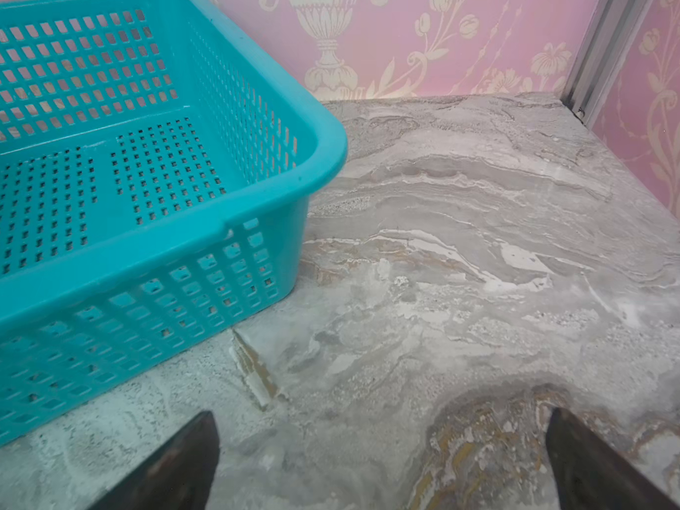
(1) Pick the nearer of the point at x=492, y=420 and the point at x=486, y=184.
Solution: The point at x=492, y=420.
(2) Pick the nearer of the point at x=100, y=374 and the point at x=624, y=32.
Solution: The point at x=100, y=374.
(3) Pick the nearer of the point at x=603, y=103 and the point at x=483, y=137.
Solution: The point at x=483, y=137.
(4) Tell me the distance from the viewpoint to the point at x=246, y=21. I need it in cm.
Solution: About 36.3 centimetres.
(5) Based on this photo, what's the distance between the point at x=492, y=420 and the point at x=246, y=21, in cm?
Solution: About 41.3 centimetres.
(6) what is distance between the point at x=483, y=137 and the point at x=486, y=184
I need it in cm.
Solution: About 7.5 centimetres.
